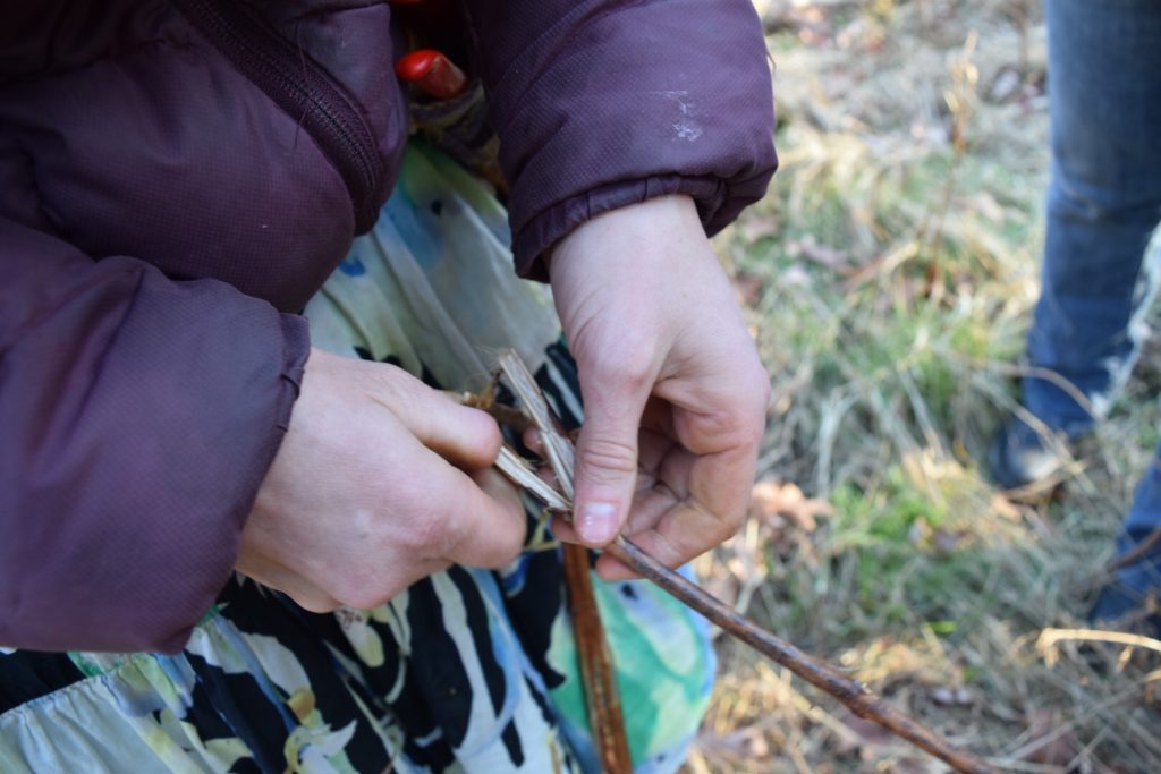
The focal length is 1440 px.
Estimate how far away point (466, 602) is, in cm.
95.7
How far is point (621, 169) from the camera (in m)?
0.858
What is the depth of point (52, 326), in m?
0.708
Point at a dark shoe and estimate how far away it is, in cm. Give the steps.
Position in the image: (1025, 454)
Edges: (988, 461), (1067, 448)
Apparent size = √((1067 - 988)² + (461 - 448)²) = 80 px
Physical size ≈ 10.0 cm
Depth = focal length · physical size / apparent size = 1440 · 10.0 / 80 = 180.0 cm
